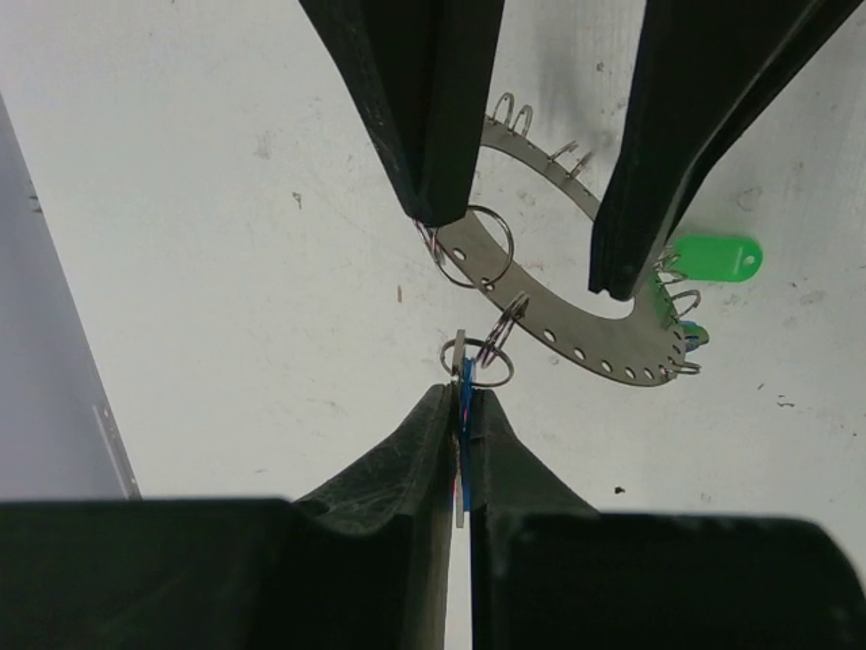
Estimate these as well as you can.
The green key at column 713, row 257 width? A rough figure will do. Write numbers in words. two centimetres
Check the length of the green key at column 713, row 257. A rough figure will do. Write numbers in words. four centimetres
